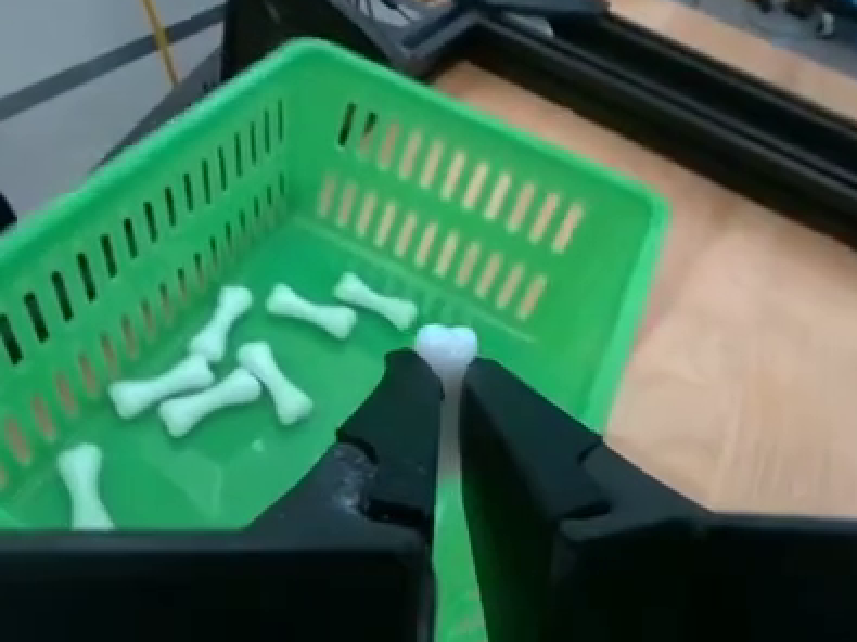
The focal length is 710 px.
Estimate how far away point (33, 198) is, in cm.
133.6
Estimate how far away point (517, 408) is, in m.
0.08
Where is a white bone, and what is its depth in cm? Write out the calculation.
Location: (257, 354)
Edges: (244, 345), (300, 417)
Size in the image = √((300 − 244)² + (417 − 345)²) = 91 px
Real size ≈ 2.4 cm
Depth = focal length × real size / size in the image = 710 × 2.4 / 91 = 18.7 cm
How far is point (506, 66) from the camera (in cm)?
31.7
